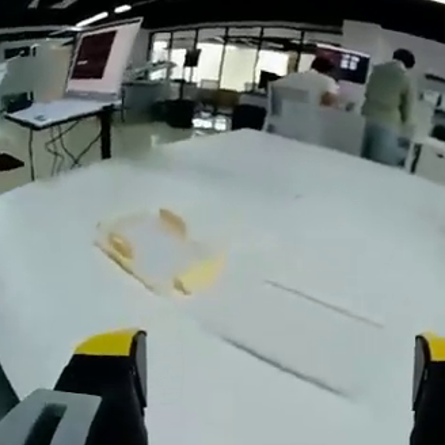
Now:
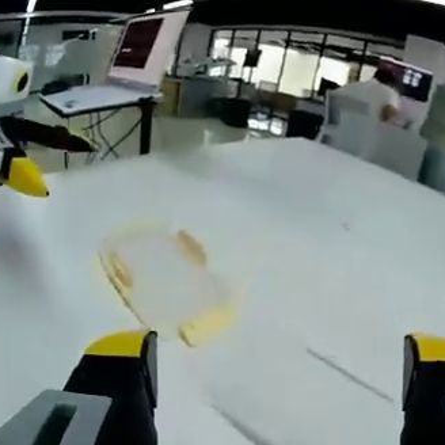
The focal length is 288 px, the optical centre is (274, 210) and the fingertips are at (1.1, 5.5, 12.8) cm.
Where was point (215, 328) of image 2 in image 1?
[206, 280]
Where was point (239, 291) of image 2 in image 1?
[222, 252]
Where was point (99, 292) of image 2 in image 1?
[103, 266]
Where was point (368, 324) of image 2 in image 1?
[332, 267]
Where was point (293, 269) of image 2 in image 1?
[260, 232]
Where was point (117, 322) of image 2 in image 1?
[123, 286]
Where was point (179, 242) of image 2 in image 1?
[162, 218]
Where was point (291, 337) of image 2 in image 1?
[267, 280]
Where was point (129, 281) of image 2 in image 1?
[129, 252]
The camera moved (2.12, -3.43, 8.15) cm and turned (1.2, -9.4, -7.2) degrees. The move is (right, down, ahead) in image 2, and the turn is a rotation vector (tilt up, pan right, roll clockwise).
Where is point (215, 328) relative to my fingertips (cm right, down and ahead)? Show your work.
In image 1: (206, 280)
Lens distortion: too large to triangulate
Depth ~ 26.0 cm
Right of the camera ~ -5.7 cm
Down from the camera ~ 11.5 cm
From the fingertips = (right, down, depth) - fingertips = (-5.7, 11.5, 26.0) - (1.1, 5.5, 12.8) = (-6.8, 6.0, 13.2) cm
Between the fingers? no
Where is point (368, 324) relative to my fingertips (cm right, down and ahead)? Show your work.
In image 1: (332, 267)
Lens distortion: too large to triangulate
Depth ~ 30.2 cm
Right of the camera ~ 10.9 cm
Down from the camera ~ 13.2 cm
From the fingertips = (right, down, depth) - fingertips = (10.9, 13.2, 30.2) - (1.1, 5.5, 12.8) = (9.8, 7.7, 17.4) cm
Between the fingers? no
